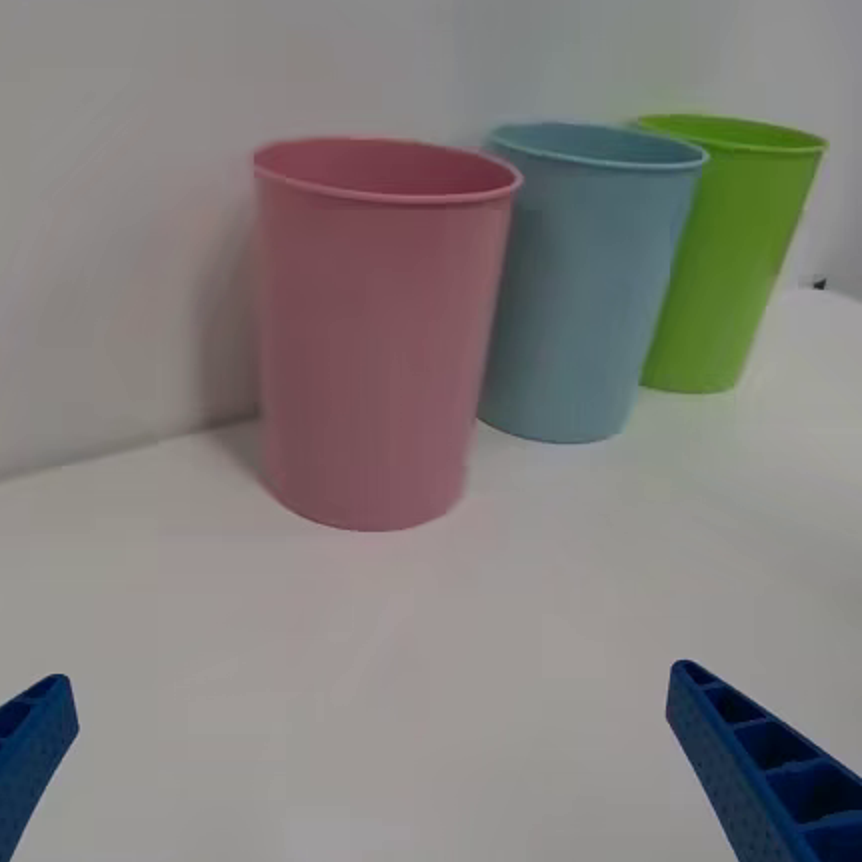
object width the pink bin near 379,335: 0.15 meters
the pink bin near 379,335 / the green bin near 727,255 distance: 0.37 meters
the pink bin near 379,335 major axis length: 0.27 meters
